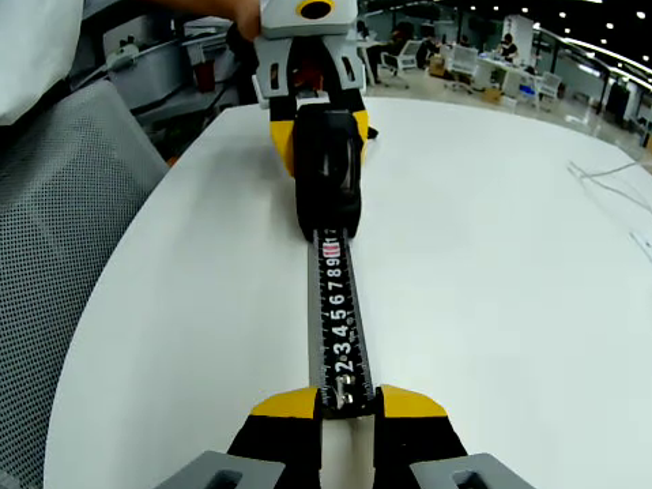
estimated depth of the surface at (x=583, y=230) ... 7.9 in
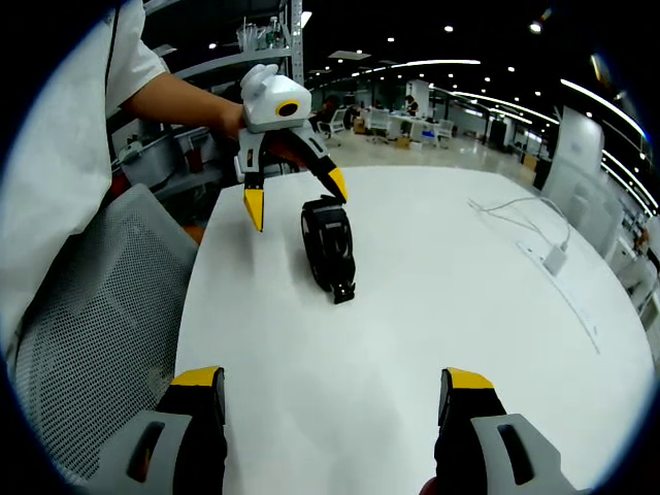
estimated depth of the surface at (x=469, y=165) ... 110.5 in
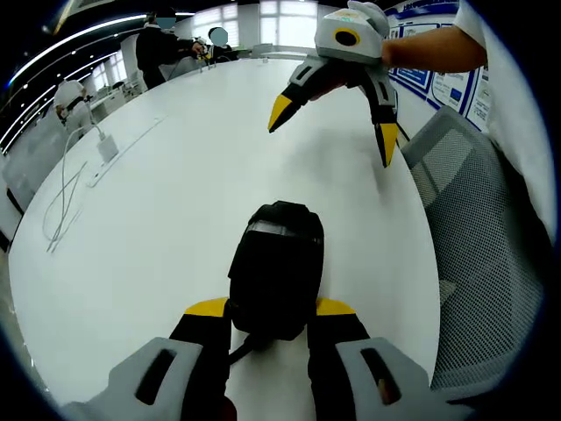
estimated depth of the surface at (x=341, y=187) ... 9.1 in
